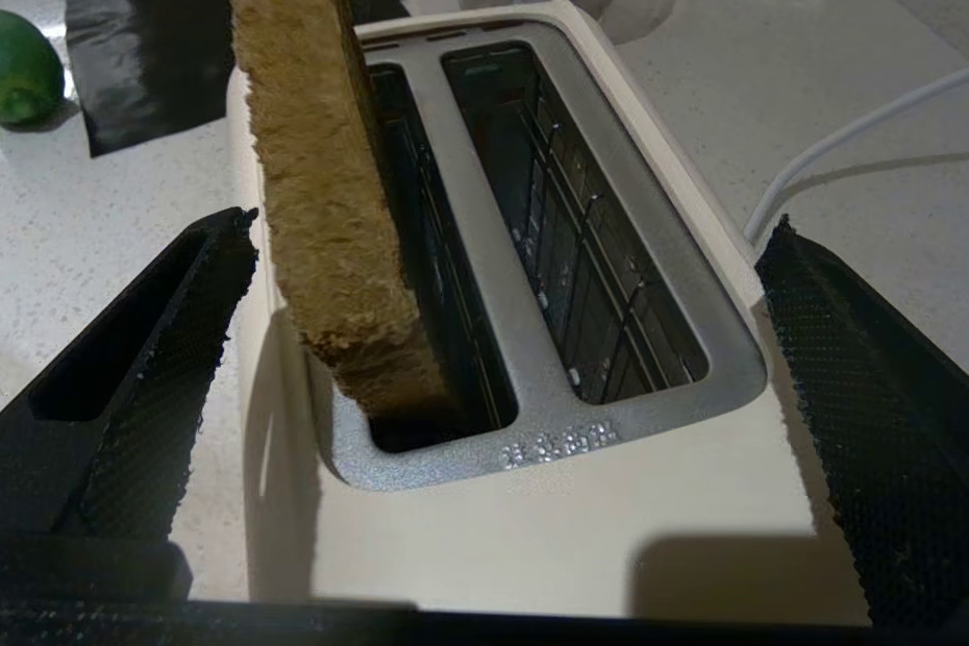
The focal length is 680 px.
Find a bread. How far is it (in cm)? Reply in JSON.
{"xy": [295, 40], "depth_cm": 11.0}
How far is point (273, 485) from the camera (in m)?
0.122
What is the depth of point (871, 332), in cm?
9.0
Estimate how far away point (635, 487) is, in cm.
12.1
